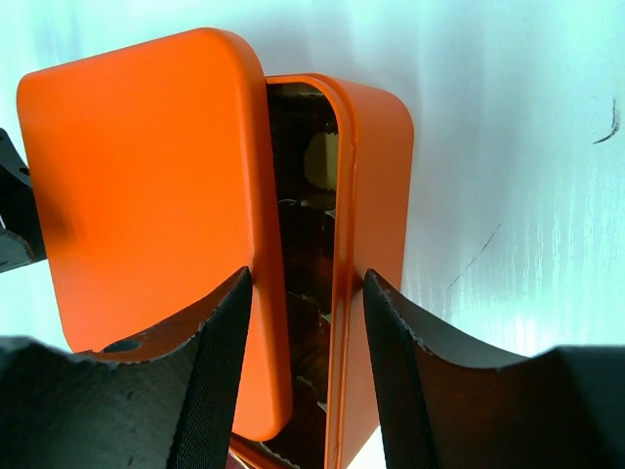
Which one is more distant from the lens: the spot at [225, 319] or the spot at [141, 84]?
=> the spot at [141, 84]
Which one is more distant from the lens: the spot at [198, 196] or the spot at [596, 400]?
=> the spot at [198, 196]
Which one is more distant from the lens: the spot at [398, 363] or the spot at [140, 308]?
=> the spot at [140, 308]
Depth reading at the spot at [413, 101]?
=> around 16.8 cm
